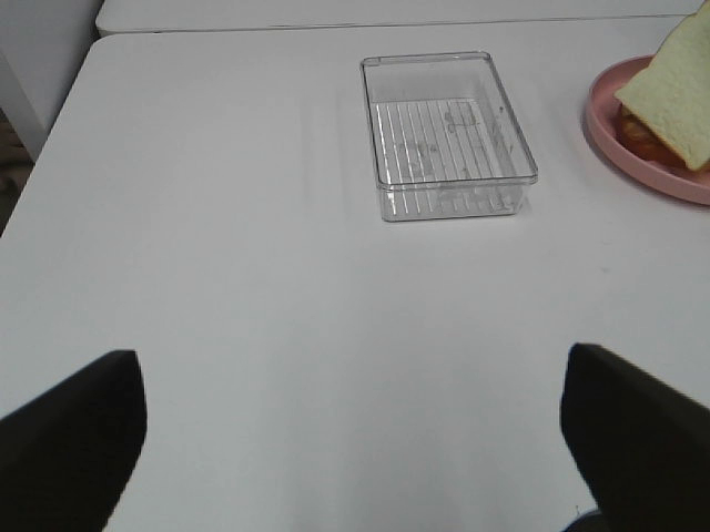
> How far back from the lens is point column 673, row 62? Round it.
approximately 51 cm
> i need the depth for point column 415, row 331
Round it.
approximately 41 cm
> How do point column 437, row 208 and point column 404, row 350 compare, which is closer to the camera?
point column 404, row 350
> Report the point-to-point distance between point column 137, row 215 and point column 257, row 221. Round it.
approximately 11 cm
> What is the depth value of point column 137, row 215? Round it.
approximately 49 cm
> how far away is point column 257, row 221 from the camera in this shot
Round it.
approximately 48 cm
